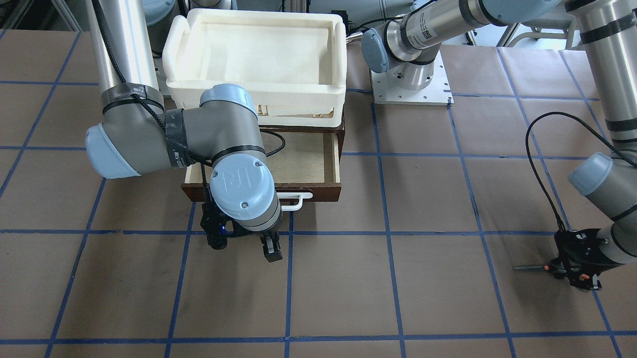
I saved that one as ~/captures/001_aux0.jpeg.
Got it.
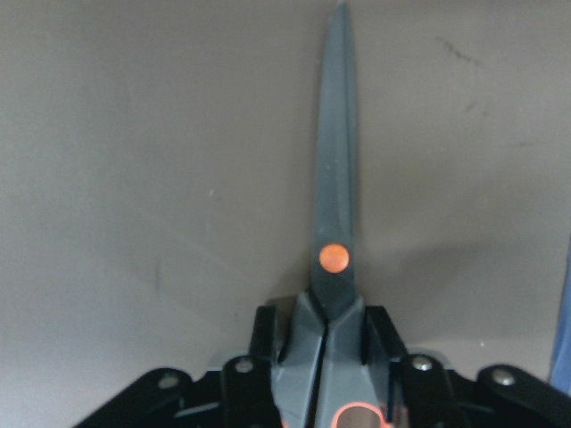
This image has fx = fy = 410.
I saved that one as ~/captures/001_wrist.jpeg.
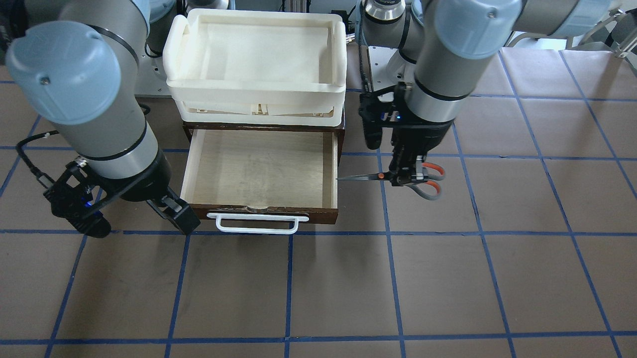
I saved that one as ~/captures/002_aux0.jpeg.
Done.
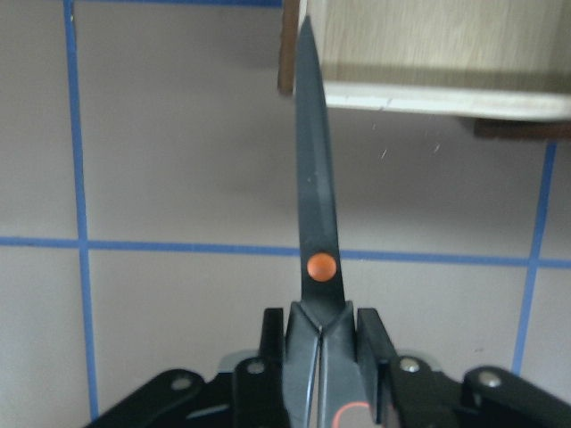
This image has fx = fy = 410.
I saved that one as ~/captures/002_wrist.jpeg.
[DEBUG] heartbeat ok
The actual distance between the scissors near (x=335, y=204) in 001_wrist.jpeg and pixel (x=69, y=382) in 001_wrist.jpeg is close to 12.0 centimetres.
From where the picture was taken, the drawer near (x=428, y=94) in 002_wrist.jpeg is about 28.4 centimetres away.
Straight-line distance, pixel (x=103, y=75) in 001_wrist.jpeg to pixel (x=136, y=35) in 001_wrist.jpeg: 1.6 centimetres.
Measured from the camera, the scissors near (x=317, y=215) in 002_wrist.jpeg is 14.5 centimetres away.
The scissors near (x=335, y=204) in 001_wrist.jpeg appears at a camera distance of 14.0 centimetres.
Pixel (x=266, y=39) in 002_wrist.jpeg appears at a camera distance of 40.1 centimetres.
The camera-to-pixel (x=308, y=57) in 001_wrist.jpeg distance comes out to 13.2 centimetres.
